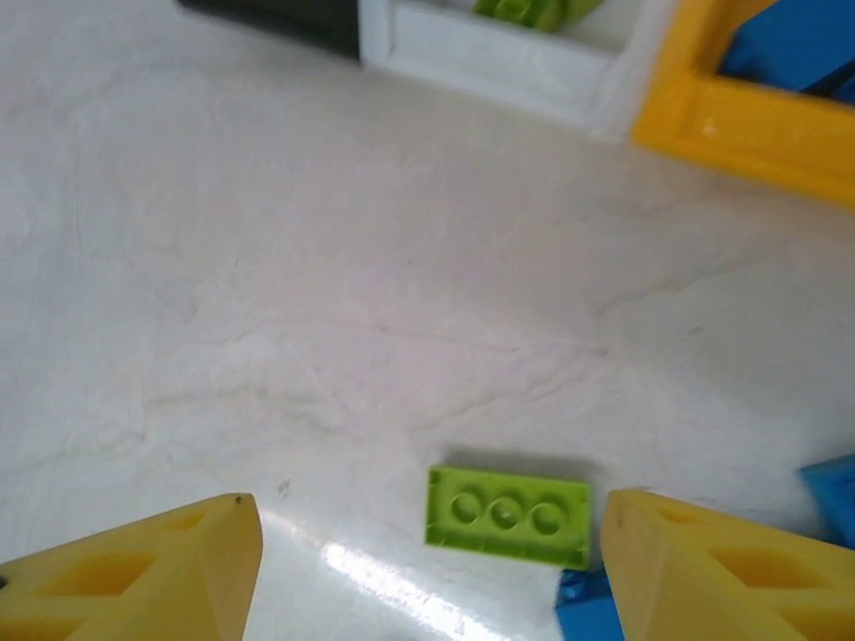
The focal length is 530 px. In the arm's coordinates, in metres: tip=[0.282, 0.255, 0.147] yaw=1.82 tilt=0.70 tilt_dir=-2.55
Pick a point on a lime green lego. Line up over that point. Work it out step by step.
Lime green lego: pixel (508, 514)
Going straight down, the gripper lands at: (515, 464)
Offset right in the image ≈ -0.003 m
Offset up in the image ≈ -0.019 m
Image right, in the arm's axes = (cos(yaw), sin(yaw)) = (cos(1.82), sin(1.82)) = (-0.247, 0.969)
Image up, in the arm's axes = (-sin(yaw), cos(yaw)) = (-0.969, -0.247)
Move = offset right × image right + offset up × image up = -0.003 × (-0.247, 0.969) + (-0.019) × (-0.969, -0.247) = (0.019, 0.002) m
New position = tip + move = (0.282, 0.255) + (0.019, 0.002) = (0.301, 0.257) m
Distance to move = √(0.019² + 0.002²) = 0.019 m
Lined up to begin with (within 0.02 m)? 0.019 < 0.02, so yes
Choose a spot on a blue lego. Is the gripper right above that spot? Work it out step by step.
Blue lego: pixel (595, 608)
Going straight down, the gripper lands at: (515, 464)
Offset right in the image ≈ 0.028 m
Offset up in the image ≈ -0.044 m
Image right, in the arm's axes = (cos(yaw), sin(yaw)) = (cos(1.82), sin(1.82)) = (-0.247, 0.969)
Image up, in the arm's axes = (-sin(yaw), cos(yaw)) = (-0.969, -0.247)
Move = offset right × image right + offset up × image up = 0.028 × (-0.247, 0.969) + (-0.044) × (-0.969, -0.247) = (0.036, 0.038) m
New position = tip + move = (0.282, 0.255) + (0.036, 0.038) = (0.318, 0.293) m
Distance to move = √(0.036² + 0.038²) = 0.052 m
Lined up (within 0.02 m)? 0.052 ≥ 0.02, so no
